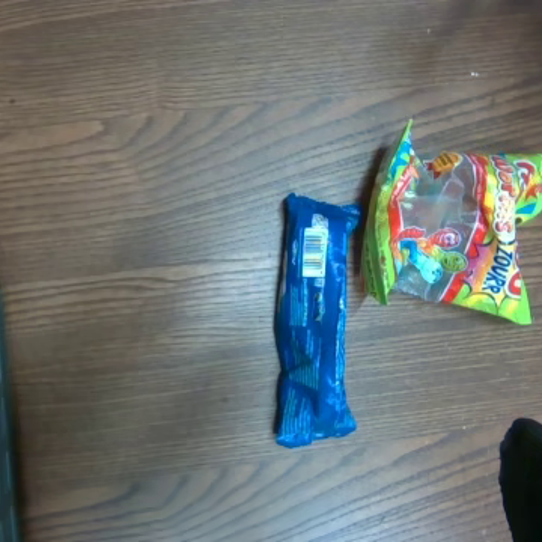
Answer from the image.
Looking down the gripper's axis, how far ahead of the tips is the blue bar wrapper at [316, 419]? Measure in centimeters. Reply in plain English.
The fingertips would draw level with the blue bar wrapper at [316, 419] after a forward move of 21.1 cm.
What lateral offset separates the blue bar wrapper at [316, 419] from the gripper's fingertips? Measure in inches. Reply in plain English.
The left-right offset of the blue bar wrapper at [316, 419] with respect to the end effector is 2.4 in right.
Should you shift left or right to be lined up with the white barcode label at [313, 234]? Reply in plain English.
From the hand's current position, the white barcode label at [313, 234] is to the right.
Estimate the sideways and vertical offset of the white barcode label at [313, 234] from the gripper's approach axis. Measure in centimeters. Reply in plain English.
Aligning the claw with the white barcode label at [313, 234] in gripper coordinates takes 5.8 cm right and 6.5 cm down.
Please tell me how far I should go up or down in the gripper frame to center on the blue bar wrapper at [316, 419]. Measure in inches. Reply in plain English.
The gripper's vertical error to the blue bar wrapper at [316, 419], expressed in its own frame, is 7.4 in down.
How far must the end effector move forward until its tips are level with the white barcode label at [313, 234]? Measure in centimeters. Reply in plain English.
Along the gripper's pointing direction, the white barcode label at [313, 234] lies ahead of the fingertips by 27.5 cm.
